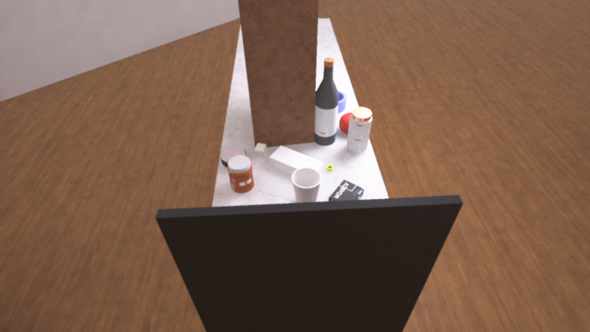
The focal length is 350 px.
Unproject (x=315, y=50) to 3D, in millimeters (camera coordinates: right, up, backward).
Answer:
(57, 330, -1008)

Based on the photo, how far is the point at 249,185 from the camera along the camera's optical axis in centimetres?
105.1

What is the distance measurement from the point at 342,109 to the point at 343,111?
0.02m

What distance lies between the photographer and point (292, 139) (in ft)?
3.99

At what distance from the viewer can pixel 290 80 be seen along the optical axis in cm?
106.2

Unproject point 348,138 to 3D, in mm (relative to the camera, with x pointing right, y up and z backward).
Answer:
(179, 94, -1179)

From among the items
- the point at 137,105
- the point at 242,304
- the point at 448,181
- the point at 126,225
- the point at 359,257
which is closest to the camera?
the point at 359,257

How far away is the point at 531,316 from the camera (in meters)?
1.49

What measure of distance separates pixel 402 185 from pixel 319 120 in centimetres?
108.0

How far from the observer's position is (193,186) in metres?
2.07

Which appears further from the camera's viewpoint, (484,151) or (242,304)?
(484,151)

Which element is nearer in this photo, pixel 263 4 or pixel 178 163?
pixel 263 4

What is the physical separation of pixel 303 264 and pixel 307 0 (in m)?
0.66

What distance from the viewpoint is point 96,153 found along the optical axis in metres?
2.30

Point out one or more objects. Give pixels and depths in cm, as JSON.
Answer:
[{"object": "jar", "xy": [240, 174], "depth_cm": 100.9}, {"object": "bottle", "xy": [326, 107], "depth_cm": 111.6}, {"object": "box", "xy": [346, 192], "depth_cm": 103.2}]

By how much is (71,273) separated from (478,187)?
2179 mm

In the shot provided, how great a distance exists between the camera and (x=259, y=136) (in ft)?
3.89

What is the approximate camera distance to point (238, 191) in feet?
3.46
